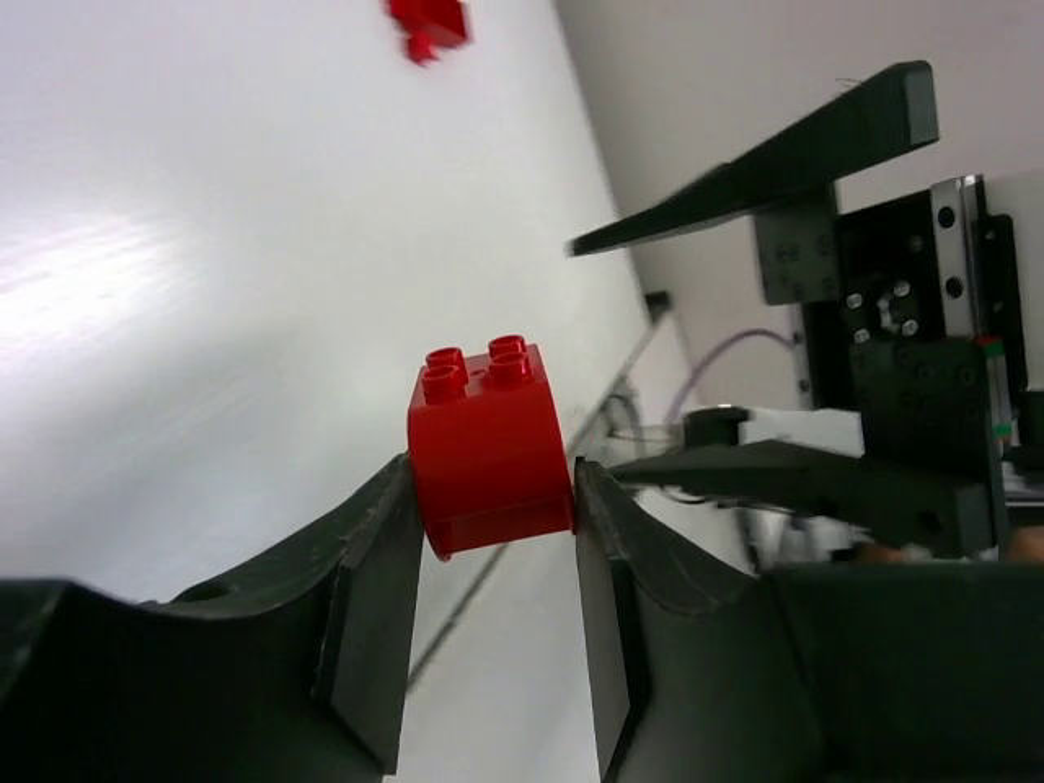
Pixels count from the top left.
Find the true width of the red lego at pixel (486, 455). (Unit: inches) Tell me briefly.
About 1.3 inches.

